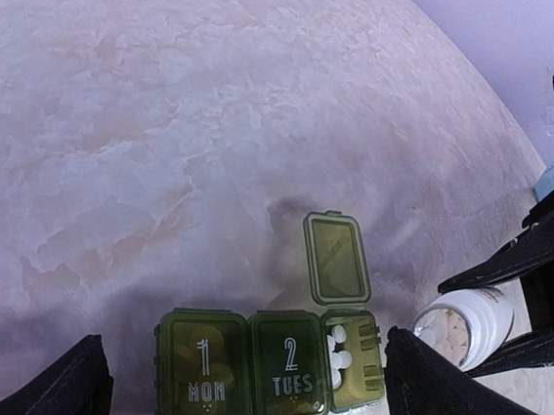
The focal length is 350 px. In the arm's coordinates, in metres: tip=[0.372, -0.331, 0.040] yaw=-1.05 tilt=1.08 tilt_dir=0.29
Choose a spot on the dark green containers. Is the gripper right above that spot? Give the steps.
Dark green containers: at (267, 363)
Spot straight below the gripper: (237, 356)
Error right in the picture ~ 0.010 m
Error up in the picture ~ -0.002 m
Picture right, in the arm's axes = (cos(yaw), sin(yaw)) = (cos(-1.05), sin(-1.05)) = (0.498, -0.867)
Picture up, in the arm's axes = (-sin(yaw), cos(yaw)) = (0.867, 0.498)
Move = error right * picture right + error up * picture up = 0.010 * (0.498, -0.867) + (-0.002) * (0.867, 0.498) = (0.003, -0.010) m
New position = tip + move = (0.372, -0.331) + (0.003, -0.010) = (0.375, -0.341) m
Length of the move = sqrt(0.003**2 + (-0.010)**2) = 0.010 m
Lined up (within 0.02 m)? 0.010 < 0.02, so yes
